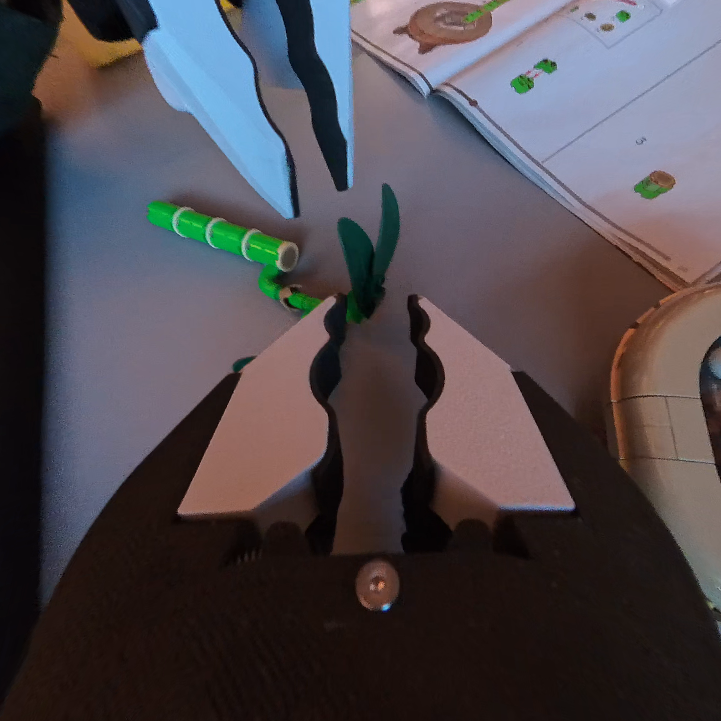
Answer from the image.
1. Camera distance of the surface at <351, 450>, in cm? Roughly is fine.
It's 16 cm away.
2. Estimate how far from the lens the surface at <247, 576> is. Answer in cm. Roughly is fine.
Estimated at 6 cm.
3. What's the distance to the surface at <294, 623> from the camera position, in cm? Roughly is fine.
The depth is 5 cm.
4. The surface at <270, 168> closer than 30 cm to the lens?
yes
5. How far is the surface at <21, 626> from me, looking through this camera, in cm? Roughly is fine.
Looks like 16 cm.
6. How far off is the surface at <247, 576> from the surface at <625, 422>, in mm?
Around 101 mm, point to point.
